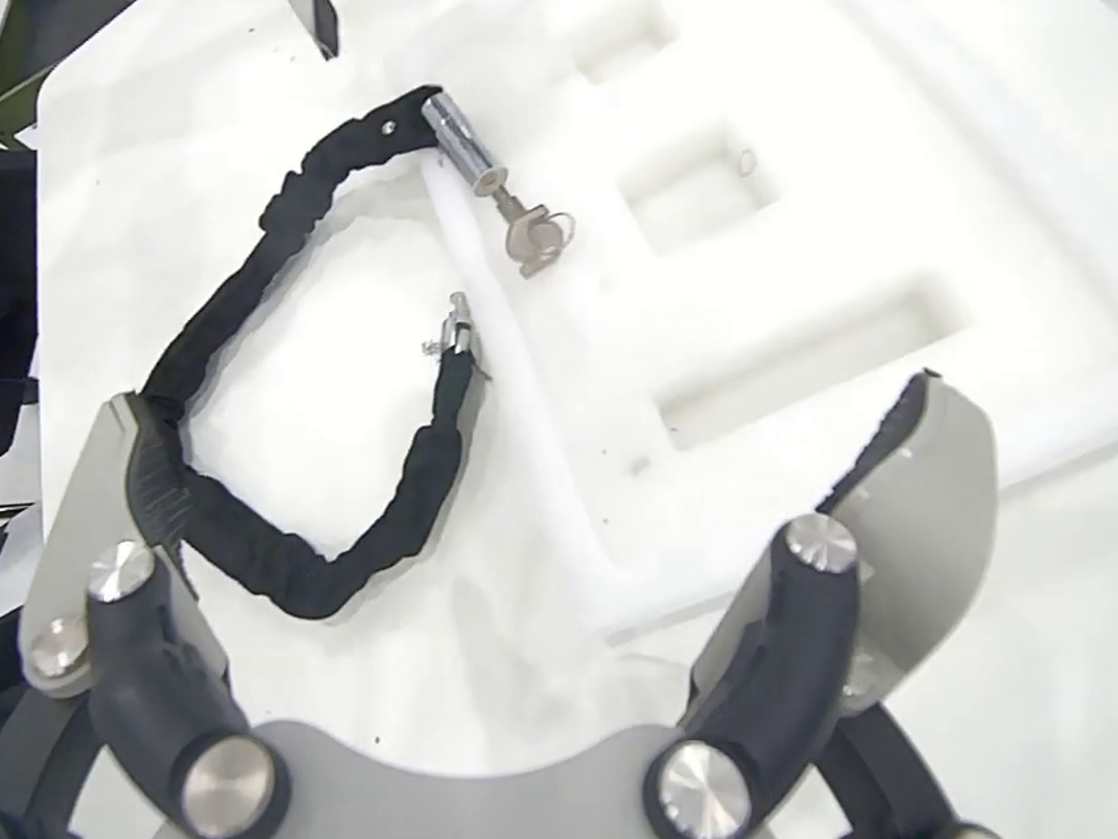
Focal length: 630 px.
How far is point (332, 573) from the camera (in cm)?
27.6
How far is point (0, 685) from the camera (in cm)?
68.4
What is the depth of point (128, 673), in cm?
7.0
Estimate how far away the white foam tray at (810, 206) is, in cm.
23.4
